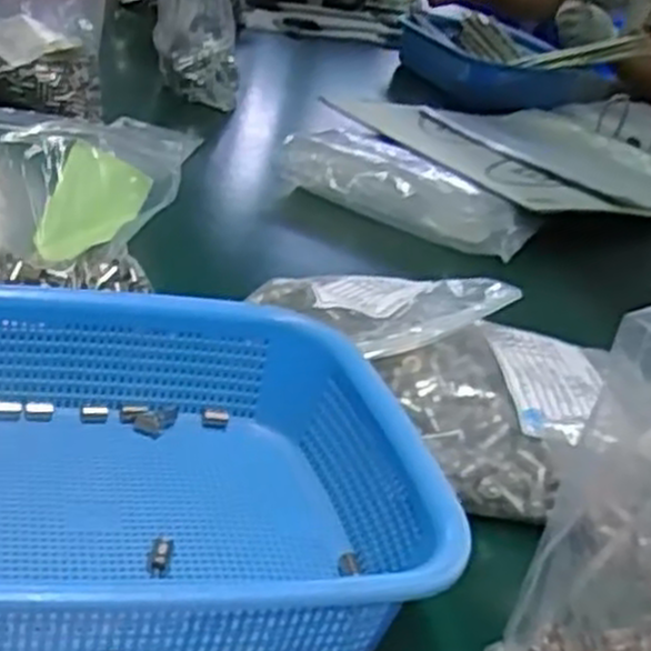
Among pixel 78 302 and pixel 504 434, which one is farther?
pixel 504 434

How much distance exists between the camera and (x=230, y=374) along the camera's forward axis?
504 millimetres

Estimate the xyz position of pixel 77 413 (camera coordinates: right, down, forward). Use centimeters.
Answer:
(-13.9, 4.9, 47.9)

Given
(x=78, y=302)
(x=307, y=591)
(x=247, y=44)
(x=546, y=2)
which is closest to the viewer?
(x=307, y=591)

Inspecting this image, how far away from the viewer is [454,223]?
853 mm

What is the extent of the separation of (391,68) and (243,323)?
1150 mm

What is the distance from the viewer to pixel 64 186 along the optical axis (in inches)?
23.23

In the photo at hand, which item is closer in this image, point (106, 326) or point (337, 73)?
point (106, 326)

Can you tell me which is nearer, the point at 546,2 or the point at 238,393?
the point at 238,393

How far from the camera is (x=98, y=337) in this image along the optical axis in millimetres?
469

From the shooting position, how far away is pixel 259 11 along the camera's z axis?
1637 mm

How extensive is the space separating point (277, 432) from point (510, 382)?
5.59 inches

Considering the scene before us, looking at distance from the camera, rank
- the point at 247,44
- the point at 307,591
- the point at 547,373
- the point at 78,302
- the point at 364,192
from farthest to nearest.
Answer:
the point at 247,44 → the point at 364,192 → the point at 547,373 → the point at 78,302 → the point at 307,591

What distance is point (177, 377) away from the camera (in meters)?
0.50

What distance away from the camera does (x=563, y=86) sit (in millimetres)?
1344

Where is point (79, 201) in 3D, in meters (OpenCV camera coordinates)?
(-0.173, -0.088, 0.596)

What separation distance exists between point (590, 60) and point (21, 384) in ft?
3.57

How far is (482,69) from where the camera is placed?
4.272 feet

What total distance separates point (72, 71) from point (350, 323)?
53.3 centimetres

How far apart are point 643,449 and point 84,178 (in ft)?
1.25

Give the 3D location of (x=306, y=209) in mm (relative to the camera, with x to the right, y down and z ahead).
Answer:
(-23, -123, 925)

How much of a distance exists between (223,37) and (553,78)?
1.645 feet

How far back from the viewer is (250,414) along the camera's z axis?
0.52 m
